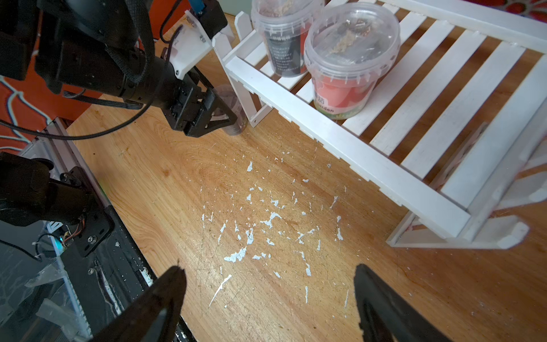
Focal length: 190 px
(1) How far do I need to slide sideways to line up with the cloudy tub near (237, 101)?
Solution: left 5.5 cm
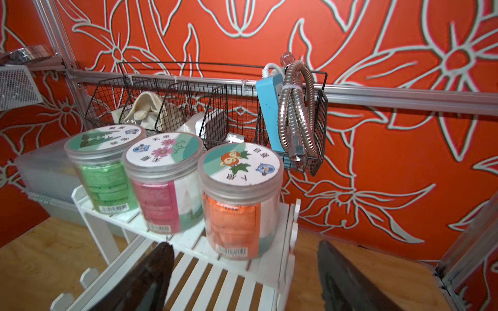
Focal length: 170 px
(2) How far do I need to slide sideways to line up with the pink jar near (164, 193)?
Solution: left 8.1 cm
